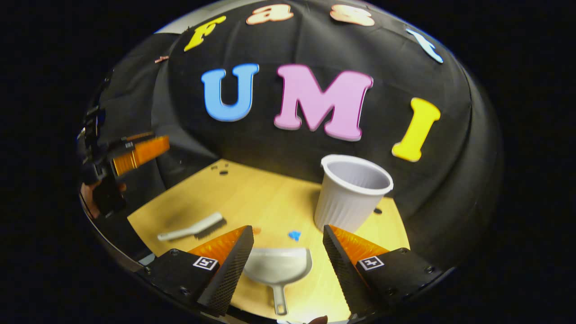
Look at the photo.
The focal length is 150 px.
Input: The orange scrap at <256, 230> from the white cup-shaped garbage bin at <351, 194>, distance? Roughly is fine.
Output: 34 cm
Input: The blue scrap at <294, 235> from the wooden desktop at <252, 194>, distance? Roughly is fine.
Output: 29 cm
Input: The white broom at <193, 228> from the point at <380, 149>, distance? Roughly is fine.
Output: 74 cm
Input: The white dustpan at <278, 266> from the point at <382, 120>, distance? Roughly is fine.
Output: 65 cm
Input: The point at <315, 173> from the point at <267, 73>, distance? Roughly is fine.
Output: 55 cm
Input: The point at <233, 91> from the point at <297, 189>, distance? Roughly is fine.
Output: 60 cm
